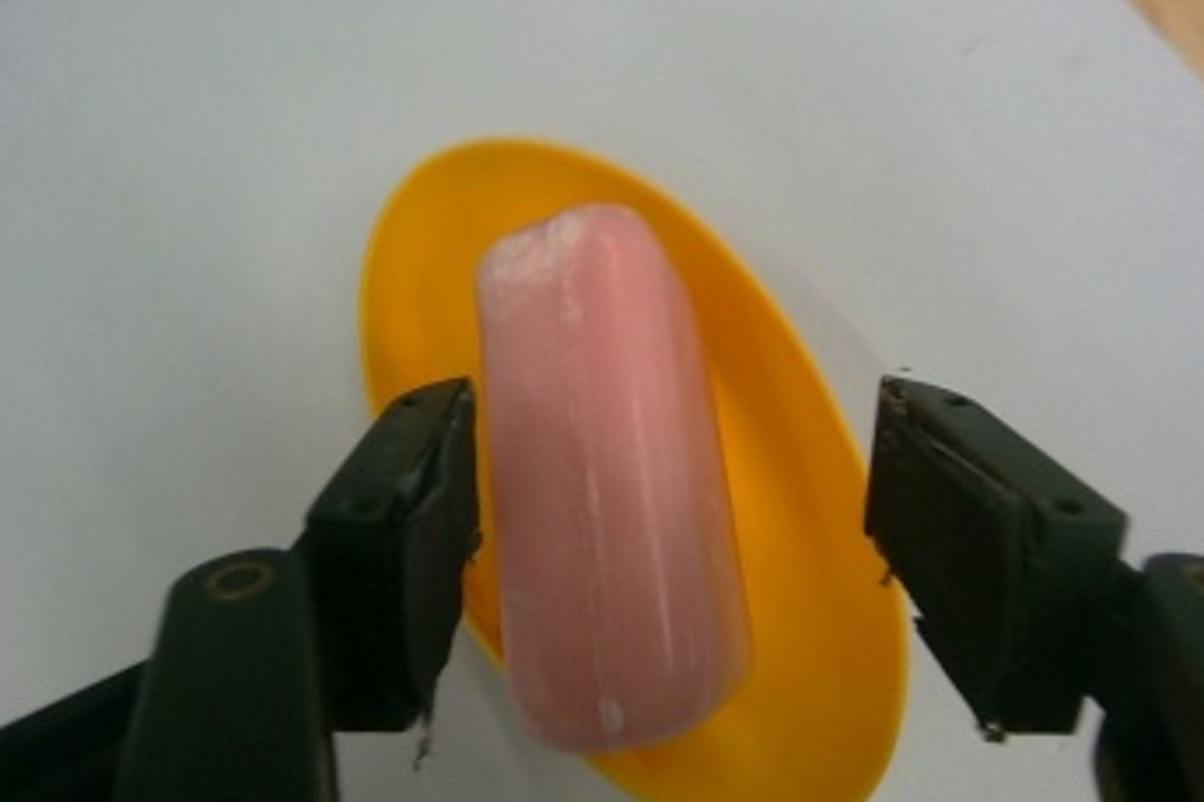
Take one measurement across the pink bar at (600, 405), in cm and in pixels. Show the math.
Actual span ~ 7.0 cm
Edge pixels: (578, 208), (638, 744)
Span in pixels = sqrt((638 - 578)**2 + (744 - 208)**2) = 539 px
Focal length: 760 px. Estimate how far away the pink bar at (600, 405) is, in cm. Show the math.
Depth = focal length * actual span / span in pixels = 760 * 7.0 / 539 = 9.9 cm
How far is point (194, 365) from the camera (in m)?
0.186
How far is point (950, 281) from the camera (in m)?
0.199
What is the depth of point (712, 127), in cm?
20.8
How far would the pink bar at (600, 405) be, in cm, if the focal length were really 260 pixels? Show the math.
Depth = focal length * actual span / span in pixels = 260 * 7.0 / 539 = 3.4 cm
